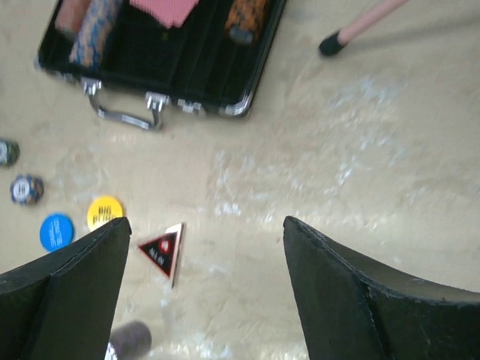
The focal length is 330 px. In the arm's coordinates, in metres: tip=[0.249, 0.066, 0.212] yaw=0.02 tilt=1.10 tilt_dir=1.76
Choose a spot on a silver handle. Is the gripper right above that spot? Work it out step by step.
Silver handle: at (157, 100)
Where the gripper would land: (268, 257)
Gap right in the picture ≈ -0.107 m
Gap up in the picture ≈ 0.170 m
Picture right, in the arm's axes = (cos(yaw), sin(yaw)) = (cos(0.02), sin(0.02)) = (1.000, 0.020)
Picture up, in the arm's axes = (-sin(yaw), cos(yaw)) = (-0.020, 1.000)
Move = gap right × picture right + gap up × picture up = -0.107 × (1.000, 0.020) + 0.170 × (-0.020, 1.000) = (-0.110, 0.168) m
Target = tip + move = (0.249, 0.066) + (-0.110, 0.168) = (0.139, 0.234) m
Length of the move = √((-0.110)² + 0.168²) = 0.201 m
Lined up (within 0.02 m)? 0.201 ≥ 0.02, so no
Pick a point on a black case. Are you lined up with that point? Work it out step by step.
Black case: at (181, 64)
Where the gripper would land: (268, 257)
Gap right in the picture ≈ -0.084 m
Gap up in the picture ≈ 0.219 m
Picture right, in the arm's axes = (cos(yaw), sin(yaw)) = (cos(0.02), sin(0.02)) = (1.000, 0.020)
Picture up, in the arm's axes = (-sin(yaw), cos(yaw)) = (-0.020, 1.000)
Move = gap right × picture right + gap up × picture up = -0.084 × (1.000, 0.020) + 0.219 × (-0.020, 1.000) = (-0.088, 0.217) m
Target = tip + move = (0.249, 0.066) + (-0.088, 0.217) = (0.161, 0.283) m
Length of the move = √((-0.088)² + 0.217²) = 0.234 m
Lined up (within 0.02 m)? 0.234 ≥ 0.02, so no
